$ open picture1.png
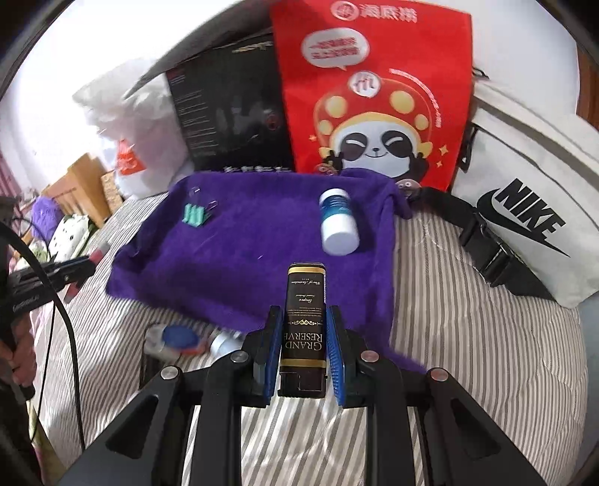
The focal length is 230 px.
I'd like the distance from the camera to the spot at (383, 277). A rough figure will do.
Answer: 18 cm.
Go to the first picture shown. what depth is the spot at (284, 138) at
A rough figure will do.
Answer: 31 cm.
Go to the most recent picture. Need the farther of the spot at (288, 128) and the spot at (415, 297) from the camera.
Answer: The spot at (288, 128).
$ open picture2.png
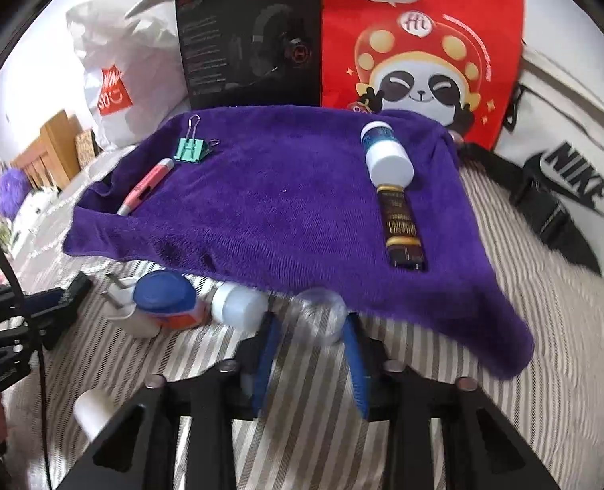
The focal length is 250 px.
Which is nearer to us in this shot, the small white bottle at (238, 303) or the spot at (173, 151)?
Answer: The small white bottle at (238, 303).
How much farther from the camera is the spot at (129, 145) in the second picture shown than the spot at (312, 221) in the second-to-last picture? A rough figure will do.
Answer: 6 cm.
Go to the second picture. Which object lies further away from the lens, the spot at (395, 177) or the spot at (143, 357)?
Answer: The spot at (395, 177).
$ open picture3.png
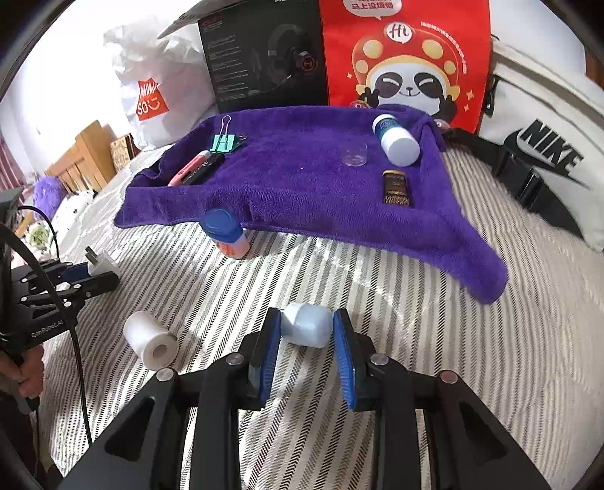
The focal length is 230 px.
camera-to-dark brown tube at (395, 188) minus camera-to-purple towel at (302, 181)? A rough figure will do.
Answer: -3 cm.
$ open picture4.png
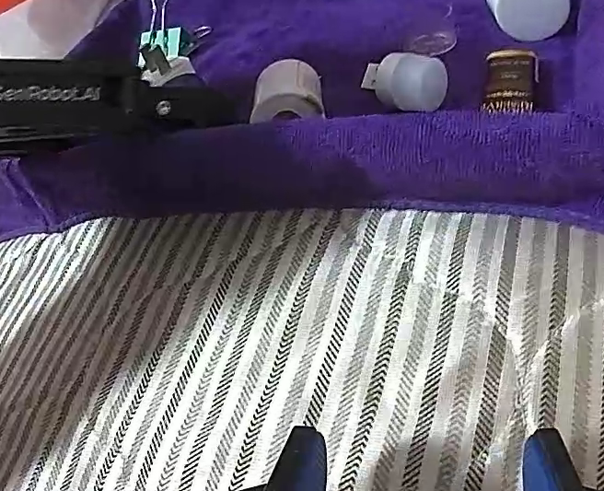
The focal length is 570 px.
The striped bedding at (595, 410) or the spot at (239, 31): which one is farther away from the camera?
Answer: The spot at (239, 31).
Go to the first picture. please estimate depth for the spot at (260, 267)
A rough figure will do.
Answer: 24 cm.
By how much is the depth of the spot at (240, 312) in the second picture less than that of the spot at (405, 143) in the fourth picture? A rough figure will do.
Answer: 6 cm.
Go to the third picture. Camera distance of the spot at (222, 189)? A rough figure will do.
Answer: 16 cm.
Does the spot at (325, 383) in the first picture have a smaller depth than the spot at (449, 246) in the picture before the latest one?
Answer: Yep.
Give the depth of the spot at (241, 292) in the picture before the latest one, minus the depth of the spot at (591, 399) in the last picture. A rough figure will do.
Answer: 3 cm.
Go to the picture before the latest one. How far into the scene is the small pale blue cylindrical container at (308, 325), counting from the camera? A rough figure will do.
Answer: 11 cm.
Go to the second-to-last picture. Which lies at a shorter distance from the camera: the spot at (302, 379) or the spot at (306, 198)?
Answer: The spot at (302, 379).
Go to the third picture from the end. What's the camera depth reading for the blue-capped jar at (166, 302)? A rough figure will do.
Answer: 10 cm.
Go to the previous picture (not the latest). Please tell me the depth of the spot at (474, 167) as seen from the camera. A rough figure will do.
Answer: 22 cm.
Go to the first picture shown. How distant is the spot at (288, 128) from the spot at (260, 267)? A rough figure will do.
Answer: 20 cm.
